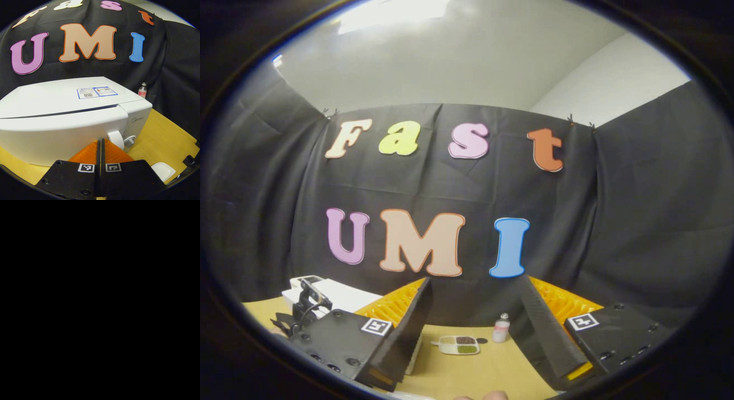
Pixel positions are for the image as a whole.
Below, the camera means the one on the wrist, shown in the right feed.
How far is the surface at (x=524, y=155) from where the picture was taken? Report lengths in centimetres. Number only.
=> 82.3
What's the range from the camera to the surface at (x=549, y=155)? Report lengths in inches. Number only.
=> 32.0
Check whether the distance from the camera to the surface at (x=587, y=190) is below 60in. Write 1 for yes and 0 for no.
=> 1
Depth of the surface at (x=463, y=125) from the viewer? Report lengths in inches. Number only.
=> 33.8
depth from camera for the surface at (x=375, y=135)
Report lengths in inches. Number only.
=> 33.0
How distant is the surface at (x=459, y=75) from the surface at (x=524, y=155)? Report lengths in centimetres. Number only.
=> 154.5
